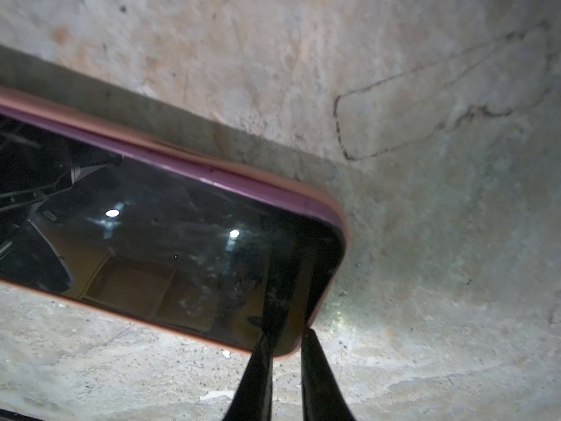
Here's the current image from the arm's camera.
> Estimate how far from the lens pixel (x=108, y=48) is.
2.6 in
> what is distance of pixel (x=67, y=26) to the camera
2.6 in
> Pixel (x=204, y=404) — depth?
5.5 in
> What is the depth value of pixel (x=308, y=161)?
2.9 in
> Pixel (x=351, y=306): more than 9 in from the lens or not?
no
> Is pixel (x=47, y=365) more distant from the camera than 4 in?
yes
